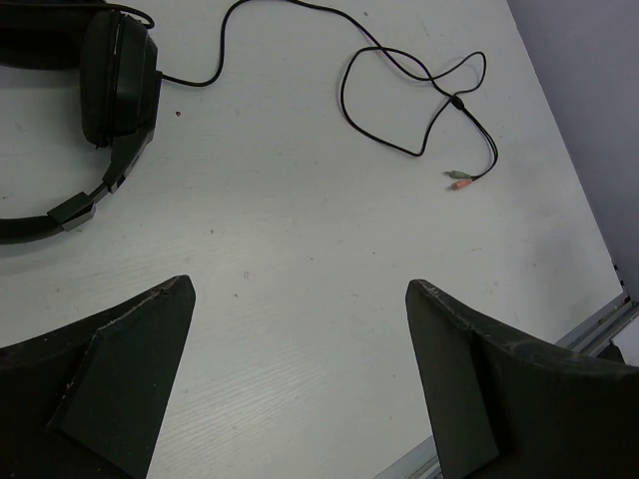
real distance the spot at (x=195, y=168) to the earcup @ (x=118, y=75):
9.8 centimeters
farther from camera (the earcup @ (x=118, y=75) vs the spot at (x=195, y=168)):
the spot at (x=195, y=168)
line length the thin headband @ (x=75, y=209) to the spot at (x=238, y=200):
12.9 centimeters
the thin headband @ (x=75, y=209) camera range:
24.1 centimeters
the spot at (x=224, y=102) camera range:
35.6 centimeters
